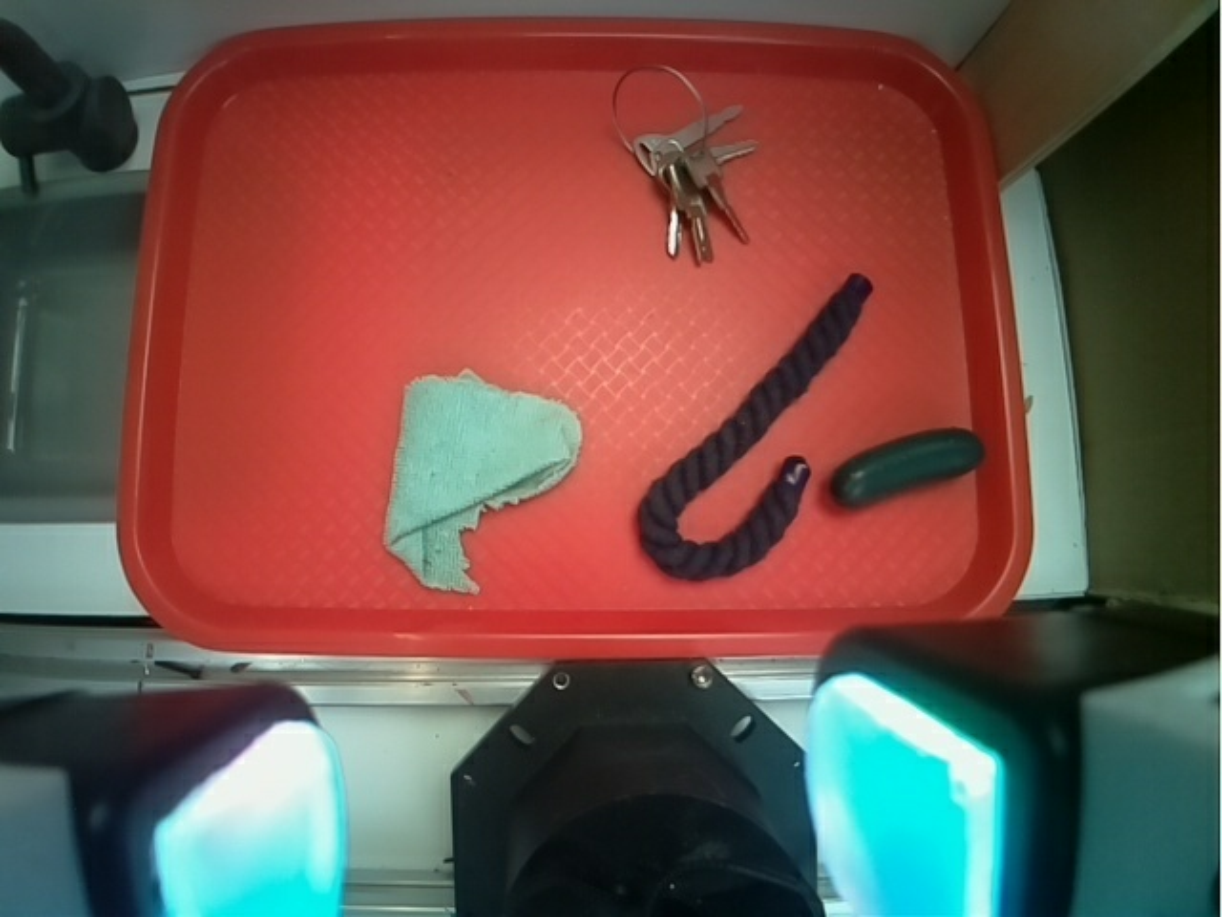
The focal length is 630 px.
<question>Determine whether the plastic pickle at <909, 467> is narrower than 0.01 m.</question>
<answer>No</answer>
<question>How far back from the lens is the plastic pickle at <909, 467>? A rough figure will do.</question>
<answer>28 cm</answer>
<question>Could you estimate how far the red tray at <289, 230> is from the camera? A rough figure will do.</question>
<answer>31 cm</answer>
